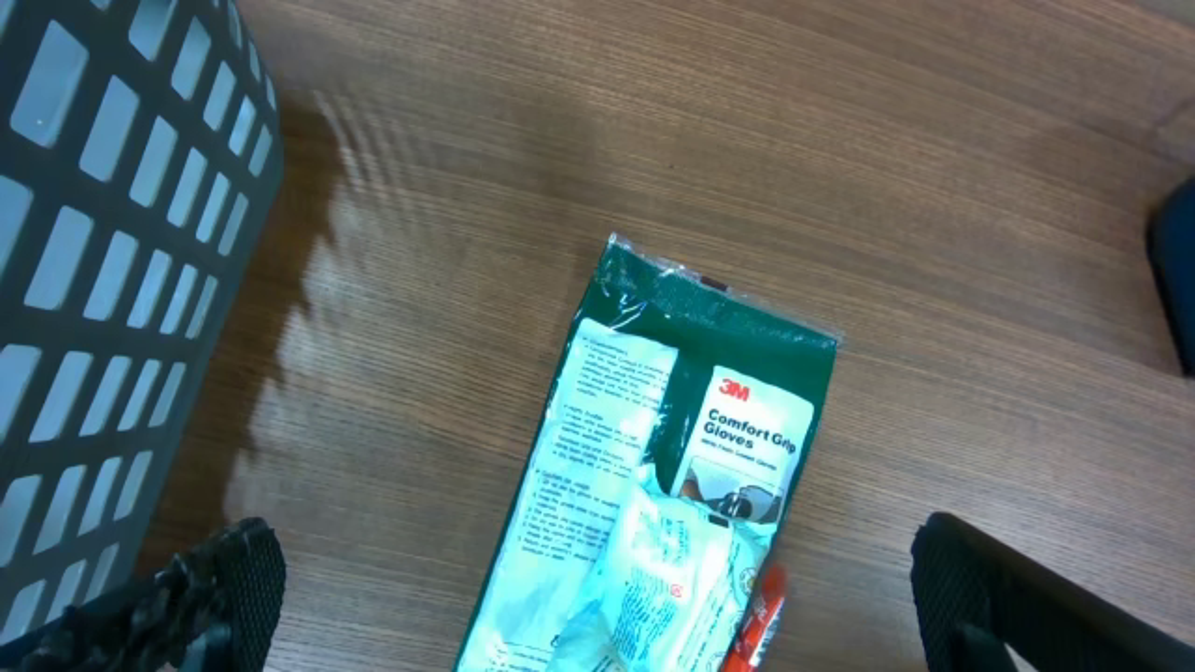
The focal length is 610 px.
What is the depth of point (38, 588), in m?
0.187
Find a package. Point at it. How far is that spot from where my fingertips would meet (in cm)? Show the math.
Where the fingertips would meet: pixel (593, 551), depth ~ 9.5 cm
Package: pixel (686, 394), depth ~ 30.0 cm
Ahead = object depth - fingertip depth = 30.0 - 9.5 = 20.5 cm
Right of the fingertips ~ 4.4 cm
Down from the fingertips ~ -0.5 cm
Straight-line distance = sqrt(ahead**2 + right**2 + down**2) = sqrt(20.5**2 + 4.4**2 + (-0.5)**2) = 21.0 cm
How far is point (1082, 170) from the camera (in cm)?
36.7
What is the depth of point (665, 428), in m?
0.297
